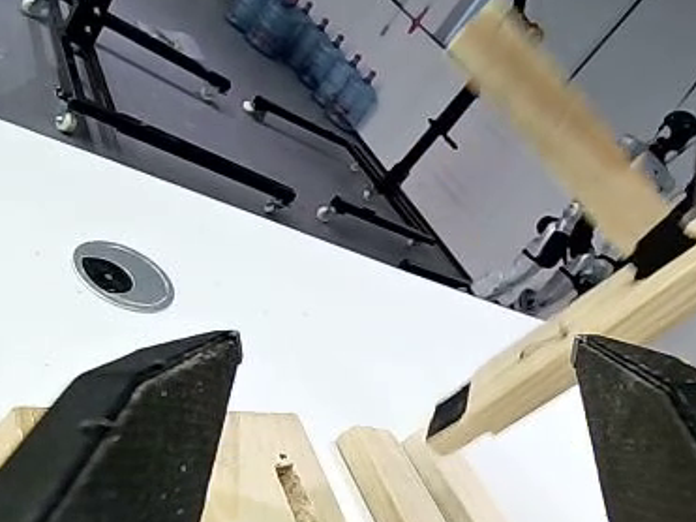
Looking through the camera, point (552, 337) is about 24.2 centimetres away.
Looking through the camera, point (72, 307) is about 31.6 centimetres away.
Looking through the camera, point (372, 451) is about 33.6 centimetres away.
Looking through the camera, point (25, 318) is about 29.2 centimetres away.
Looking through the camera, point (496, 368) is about 25.8 centimetres away.
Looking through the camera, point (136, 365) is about 7.6 centimetres away.
